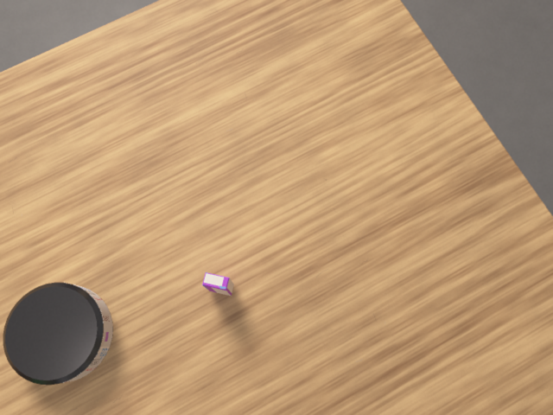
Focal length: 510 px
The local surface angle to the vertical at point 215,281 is 90°.
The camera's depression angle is 75°.
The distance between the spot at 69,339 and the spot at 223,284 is 5 in.
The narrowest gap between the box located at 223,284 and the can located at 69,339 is 4 in.
